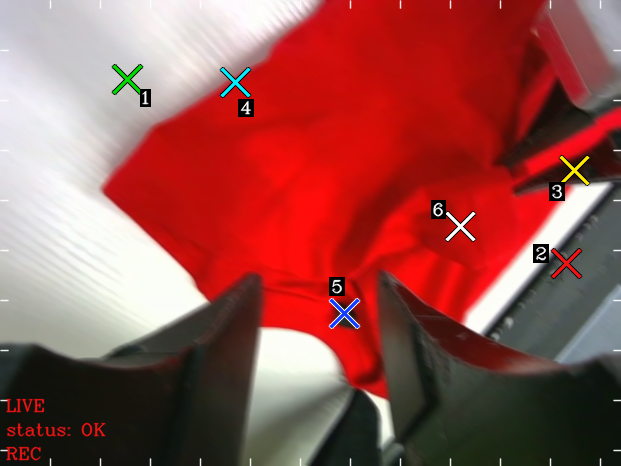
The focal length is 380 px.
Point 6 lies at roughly 0.24 metres from the camera.
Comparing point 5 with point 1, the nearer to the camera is point 1.
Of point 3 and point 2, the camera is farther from point 2.
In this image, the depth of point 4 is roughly 0.18 metres.
